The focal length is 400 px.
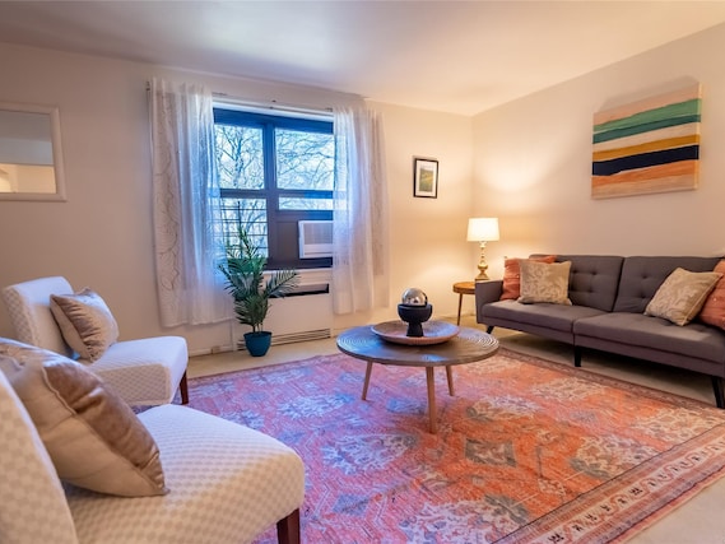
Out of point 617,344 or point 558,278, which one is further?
point 558,278

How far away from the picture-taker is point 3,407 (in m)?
0.64

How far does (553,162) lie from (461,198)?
1118 millimetres

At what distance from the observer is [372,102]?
164 inches

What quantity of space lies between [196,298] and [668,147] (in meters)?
3.87

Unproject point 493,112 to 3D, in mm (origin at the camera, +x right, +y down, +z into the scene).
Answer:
(1469, -1795, 4589)

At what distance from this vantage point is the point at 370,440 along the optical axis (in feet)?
6.39

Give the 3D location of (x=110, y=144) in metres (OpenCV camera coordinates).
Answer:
(-1.95, -0.98, 3.01)

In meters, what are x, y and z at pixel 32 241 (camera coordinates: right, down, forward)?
(-2.40, -0.22, 2.81)

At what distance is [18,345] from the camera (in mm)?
949

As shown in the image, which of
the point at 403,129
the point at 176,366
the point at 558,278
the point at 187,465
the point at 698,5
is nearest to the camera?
the point at 187,465

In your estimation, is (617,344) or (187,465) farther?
(617,344)

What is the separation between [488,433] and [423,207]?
3.00 m

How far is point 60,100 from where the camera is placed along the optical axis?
2.83 meters

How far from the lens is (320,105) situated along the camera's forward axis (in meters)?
3.83

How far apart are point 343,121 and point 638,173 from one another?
2.55 meters

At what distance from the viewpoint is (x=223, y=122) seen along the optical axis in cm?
351

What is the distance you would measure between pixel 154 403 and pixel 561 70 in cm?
402

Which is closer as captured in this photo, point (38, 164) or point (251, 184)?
point (38, 164)

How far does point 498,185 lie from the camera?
15.1 ft

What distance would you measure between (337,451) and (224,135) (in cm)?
285

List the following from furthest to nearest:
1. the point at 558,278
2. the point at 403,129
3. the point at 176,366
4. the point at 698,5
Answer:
the point at 403,129
the point at 558,278
the point at 698,5
the point at 176,366

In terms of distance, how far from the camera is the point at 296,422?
2.15 metres
